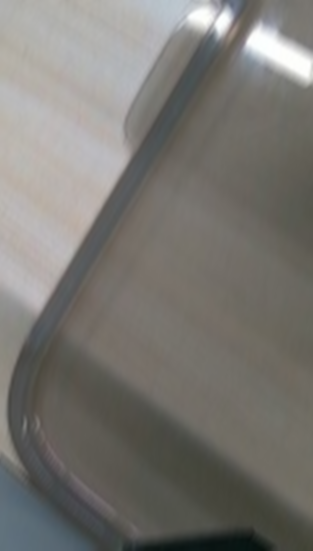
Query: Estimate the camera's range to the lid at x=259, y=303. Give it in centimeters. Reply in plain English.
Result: It's roughly 14.8 centimeters from the lens.
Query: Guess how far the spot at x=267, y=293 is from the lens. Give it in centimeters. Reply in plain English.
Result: Around 14.7 centimeters.
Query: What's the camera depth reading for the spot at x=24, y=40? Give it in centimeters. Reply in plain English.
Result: Depth: 17.3 centimeters.
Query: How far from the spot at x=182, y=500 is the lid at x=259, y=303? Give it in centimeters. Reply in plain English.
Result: I get 5.8 centimeters.
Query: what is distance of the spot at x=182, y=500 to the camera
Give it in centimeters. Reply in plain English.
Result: Roughly 15.2 centimeters from the viewpoint.
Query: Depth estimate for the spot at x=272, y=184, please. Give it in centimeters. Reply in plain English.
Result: I'd estimate 14.8 centimeters.
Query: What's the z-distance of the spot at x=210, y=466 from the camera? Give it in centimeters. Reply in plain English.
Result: It's 15.0 centimeters away.
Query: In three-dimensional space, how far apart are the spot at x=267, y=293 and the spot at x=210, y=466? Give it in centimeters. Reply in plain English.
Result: Somewhere around 4.9 centimeters.
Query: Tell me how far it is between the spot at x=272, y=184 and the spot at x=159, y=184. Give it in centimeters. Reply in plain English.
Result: 3.1 centimeters or so.
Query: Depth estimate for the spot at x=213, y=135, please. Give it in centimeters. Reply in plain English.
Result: Roughly 15.3 centimeters.
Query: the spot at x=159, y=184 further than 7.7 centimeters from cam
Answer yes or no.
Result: yes
